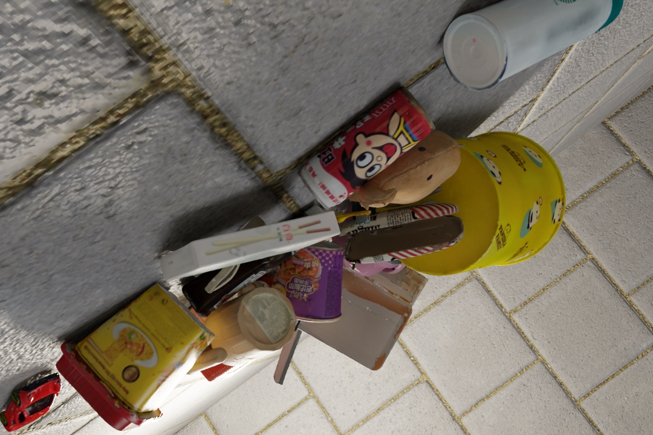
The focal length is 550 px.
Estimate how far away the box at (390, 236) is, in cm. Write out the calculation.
Endpoints: (344, 246), (461, 223)
Physical span ≈ 15.4 cm
Apparent span = √((461 - 344)² + (246 - 223)²) = 119 px
Distance = focal length × physical span / apparent span = 550 × 15.4 / 119 = 71.2 cm
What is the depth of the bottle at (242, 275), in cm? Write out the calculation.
Endpoints: (193, 310), (313, 203)
Physical span ≈ 19.7 cm
Apparent span = √((313 - 193)² + (310 - 203)²) = 161 px
Distance = focal length × physical span / apparent span = 550 × 19.7 / 161 = 67.3 cm
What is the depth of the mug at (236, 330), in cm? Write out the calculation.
Endpoints: (188, 372), (293, 334)
Physical span ≈ 13.8 cm
Apparent span = √((293 - 188)² + (372 - 334)²) = 112 px
Distance = focal length × physical span / apparent span = 550 × 13.8 / 112 = 67.8 cm
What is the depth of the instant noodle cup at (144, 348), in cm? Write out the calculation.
Endpoints: (87, 403), (188, 308)
Physical span ≈ 14.8 cm
Apparent span = √((188 - 87)² + (403 - 308)²) = 139 px
Distance = focal length × physical span / apparent span = 550 × 14.8 / 139 = 58.6 cm
